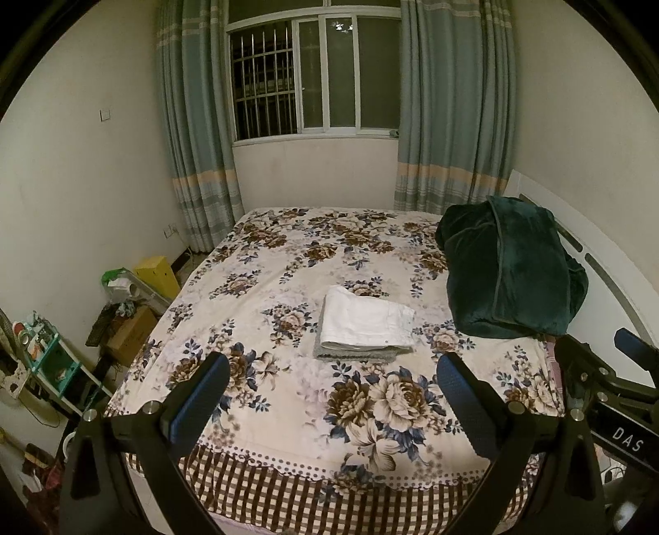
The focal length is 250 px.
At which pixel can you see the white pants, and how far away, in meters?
(367, 323), 0.756 meters

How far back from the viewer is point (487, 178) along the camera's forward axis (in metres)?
1.442

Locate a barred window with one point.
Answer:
(313, 78)

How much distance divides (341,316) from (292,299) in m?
0.276

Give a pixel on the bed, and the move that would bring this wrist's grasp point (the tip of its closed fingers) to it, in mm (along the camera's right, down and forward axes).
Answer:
(288, 457), offset (-111, 412, 378)

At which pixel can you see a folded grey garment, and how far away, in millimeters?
[350,355], 741 millimeters

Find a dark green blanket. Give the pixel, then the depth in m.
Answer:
(511, 272), 0.743 m

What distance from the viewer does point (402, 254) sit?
1.181m

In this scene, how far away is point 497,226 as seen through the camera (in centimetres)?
87.6

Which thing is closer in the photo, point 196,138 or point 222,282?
point 222,282

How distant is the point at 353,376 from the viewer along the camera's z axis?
2.327 feet

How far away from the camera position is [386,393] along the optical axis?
0.663 meters

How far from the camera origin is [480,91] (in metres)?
1.066

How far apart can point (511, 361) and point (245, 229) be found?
4.978ft

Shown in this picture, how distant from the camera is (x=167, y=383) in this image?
0.653 meters

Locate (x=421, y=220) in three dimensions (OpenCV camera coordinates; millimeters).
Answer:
(540, -358, 1461)

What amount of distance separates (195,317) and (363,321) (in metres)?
0.658

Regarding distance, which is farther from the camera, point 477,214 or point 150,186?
point 150,186

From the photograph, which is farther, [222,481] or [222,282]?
[222,282]

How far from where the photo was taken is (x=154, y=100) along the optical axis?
120.6cm

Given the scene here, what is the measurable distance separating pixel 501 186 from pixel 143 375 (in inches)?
90.41

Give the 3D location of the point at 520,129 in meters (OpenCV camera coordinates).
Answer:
(1.278, -1.018, 1.127)
